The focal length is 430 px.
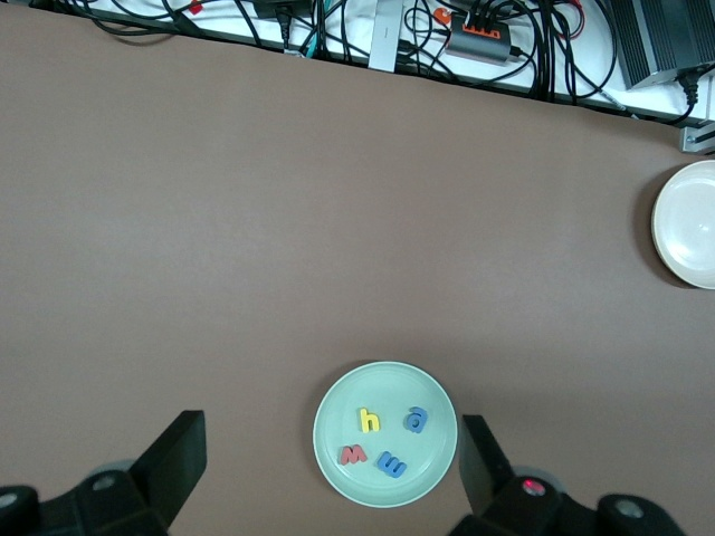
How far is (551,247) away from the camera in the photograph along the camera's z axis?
65.6cm

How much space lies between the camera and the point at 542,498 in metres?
0.101

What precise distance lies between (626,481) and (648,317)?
25.2 centimetres

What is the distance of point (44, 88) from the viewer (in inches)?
23.26

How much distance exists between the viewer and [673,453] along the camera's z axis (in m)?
0.661

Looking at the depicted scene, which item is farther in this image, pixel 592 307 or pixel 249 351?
pixel 592 307

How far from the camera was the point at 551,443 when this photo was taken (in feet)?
2.102

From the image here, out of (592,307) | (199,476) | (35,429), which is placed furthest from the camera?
(592,307)

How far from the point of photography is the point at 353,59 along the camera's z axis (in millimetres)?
653

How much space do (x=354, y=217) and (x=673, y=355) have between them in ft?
1.770

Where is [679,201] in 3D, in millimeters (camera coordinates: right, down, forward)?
(501, -112, 675)

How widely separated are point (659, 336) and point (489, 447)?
69.3cm

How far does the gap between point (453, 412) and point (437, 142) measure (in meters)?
0.392

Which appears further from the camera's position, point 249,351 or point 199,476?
point 249,351

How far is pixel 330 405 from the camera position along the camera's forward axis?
601 millimetres

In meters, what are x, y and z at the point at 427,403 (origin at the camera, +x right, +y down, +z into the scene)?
(0.095, 0.188, 0.619)

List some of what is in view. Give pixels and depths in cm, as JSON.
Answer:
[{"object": "green plate", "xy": [385, 385], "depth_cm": 61.5}, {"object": "cream-white plate", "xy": [687, 223], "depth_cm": 67.5}]

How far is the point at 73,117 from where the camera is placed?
593 mm
